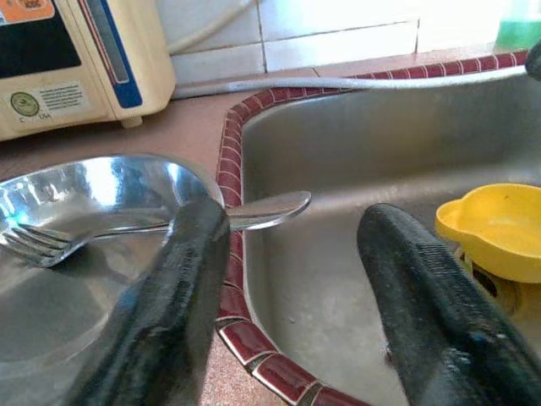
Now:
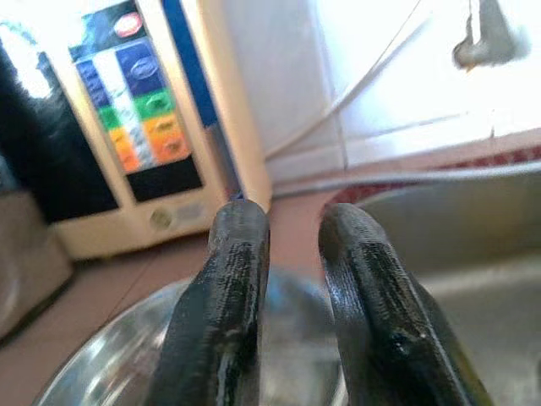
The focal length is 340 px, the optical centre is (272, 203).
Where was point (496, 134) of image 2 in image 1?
[419, 49]
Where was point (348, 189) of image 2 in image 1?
[263, 93]
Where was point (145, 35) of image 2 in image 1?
out of view
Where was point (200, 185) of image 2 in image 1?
[73, 64]
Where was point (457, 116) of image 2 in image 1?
[384, 23]
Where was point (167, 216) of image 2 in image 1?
[32, 102]
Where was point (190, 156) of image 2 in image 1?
[55, 16]
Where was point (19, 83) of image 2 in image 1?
out of view
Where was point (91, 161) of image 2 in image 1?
out of view
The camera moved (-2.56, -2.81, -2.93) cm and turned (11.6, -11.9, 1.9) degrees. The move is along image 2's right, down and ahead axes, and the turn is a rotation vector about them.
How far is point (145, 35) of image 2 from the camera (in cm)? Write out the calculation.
In image 1: out of view, so can't triangulate
Estimated depth ≈ 27.0 cm
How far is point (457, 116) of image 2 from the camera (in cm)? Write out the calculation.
In image 1: (384, 23)
Lens distortion: small
Corrected for the turn = (384, 23) rotated by (-11.6, 11.9, -1.9) degrees = (450, 87)
Shift in y = 87 − 116 = -29 px
Pixels from centre = 87 − 203 = -116 px
Depth = (focal length × move down − pixels from centre × move ahead) / shift = (340 × (-2.81) − (-116) × (-2.93)) / (-29) = (-955.4 − 339.88) / (-29) = -1295.28 / (-29) = 44.7 cm
